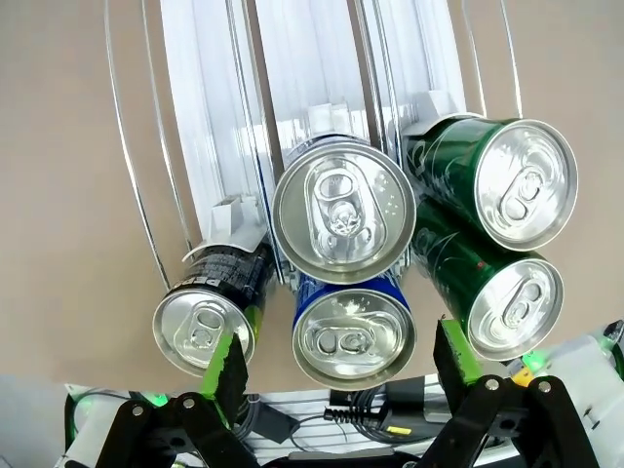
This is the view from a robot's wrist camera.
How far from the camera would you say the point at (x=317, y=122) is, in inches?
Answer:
9.5 inches.
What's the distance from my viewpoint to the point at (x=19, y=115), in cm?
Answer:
24.3 centimeters.
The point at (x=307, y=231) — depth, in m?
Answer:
0.126 meters.
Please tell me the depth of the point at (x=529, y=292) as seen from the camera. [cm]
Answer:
13.3 centimeters.
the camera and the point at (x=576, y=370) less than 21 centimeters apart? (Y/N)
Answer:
N.
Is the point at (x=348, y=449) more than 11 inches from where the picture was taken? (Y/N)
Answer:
Y.
